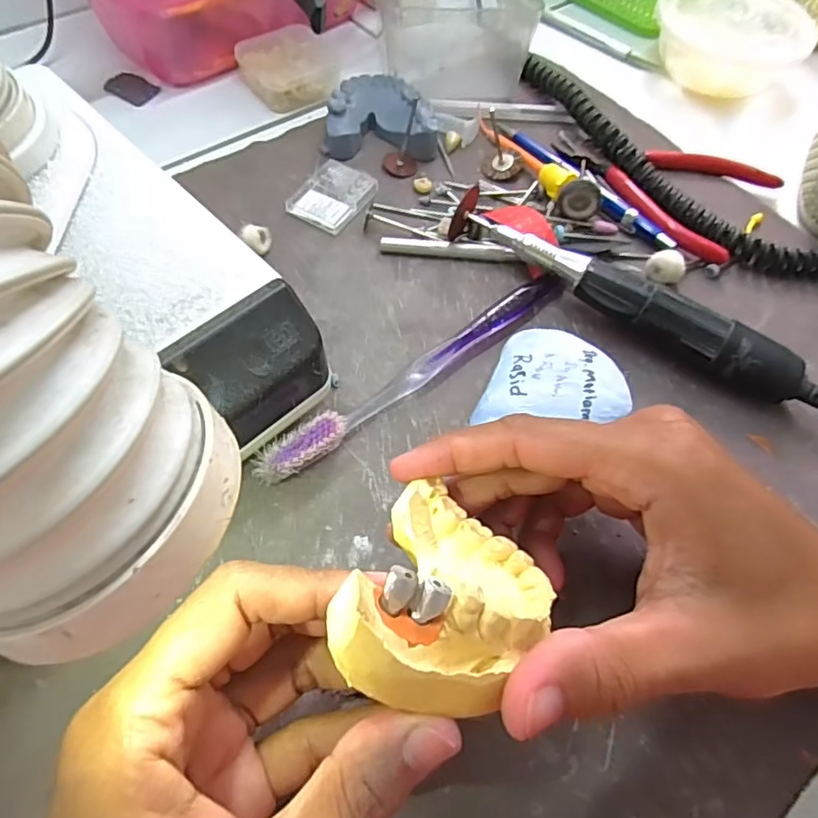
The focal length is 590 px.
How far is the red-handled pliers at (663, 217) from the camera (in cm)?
35.8
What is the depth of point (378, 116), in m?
0.348
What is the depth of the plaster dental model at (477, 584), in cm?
16.2
